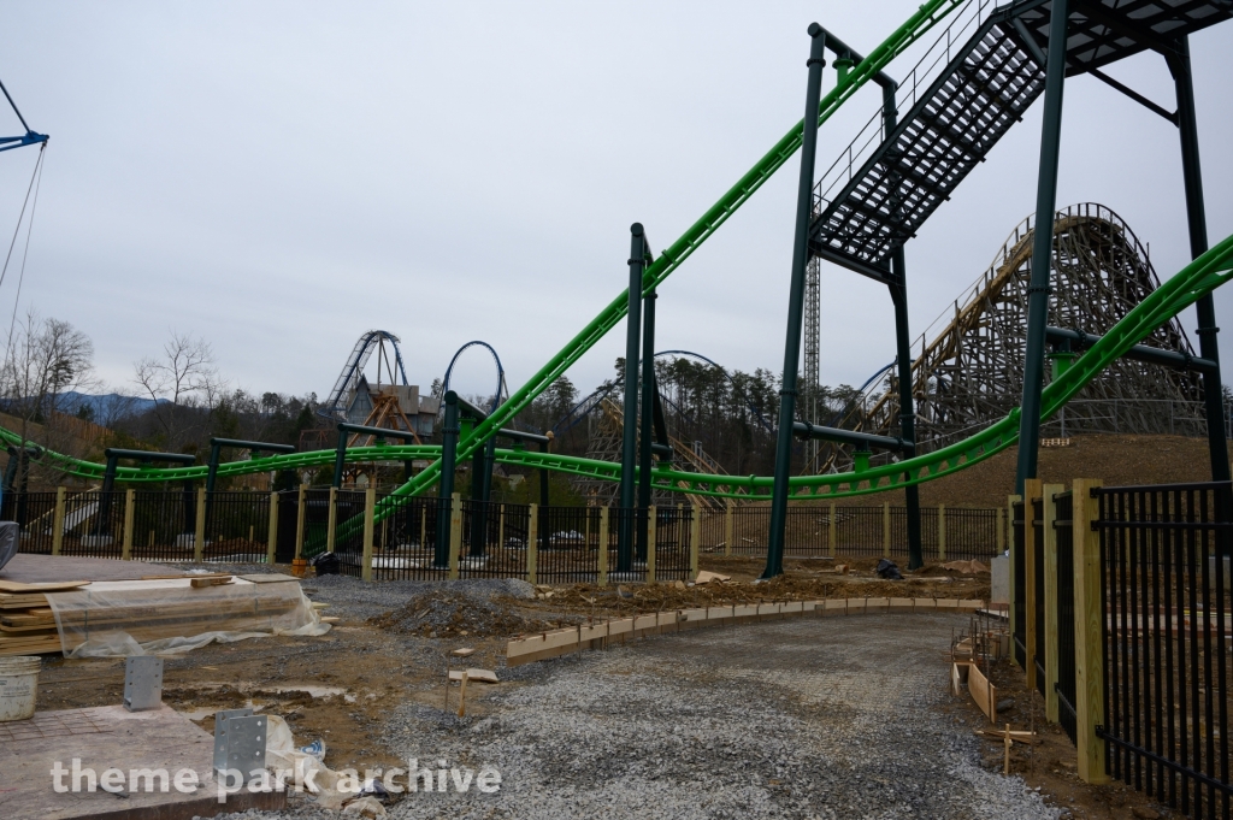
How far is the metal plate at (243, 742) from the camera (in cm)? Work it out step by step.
Opposite edges: (248, 708), (248, 777)
Physical span ≈ 36.1 cm
Span in the image = 777 - 708 = 69 px
Focal length ≈ 920 px
Distance from the camera = focal length · physical span / span in the image = 920 · 36.1 / 69 = 481.3 cm
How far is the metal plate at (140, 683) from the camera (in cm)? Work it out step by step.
Opposite edges: (143, 655), (143, 710)
Physical span ≈ 36.8 cm
Span in the image = 710 - 655 = 55 px
Distance from the camera = focal length · physical span / span in the image = 920 · 36.8 / 55 = 615.6 cm
